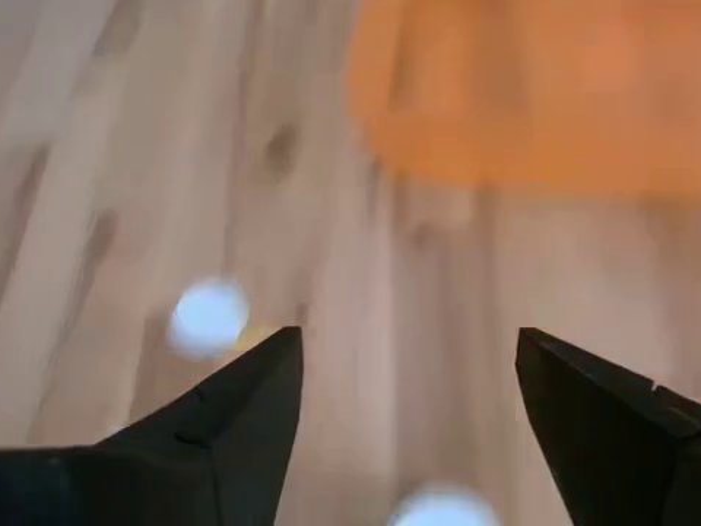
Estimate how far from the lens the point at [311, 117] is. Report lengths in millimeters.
about 297 mm
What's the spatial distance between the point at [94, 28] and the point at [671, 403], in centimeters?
about 42.7 cm
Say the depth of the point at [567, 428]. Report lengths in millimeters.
about 82 mm
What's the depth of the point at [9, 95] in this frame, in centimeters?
about 34.3 cm
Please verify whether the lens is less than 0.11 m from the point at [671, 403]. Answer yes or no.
yes
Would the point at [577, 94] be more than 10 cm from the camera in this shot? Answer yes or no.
yes
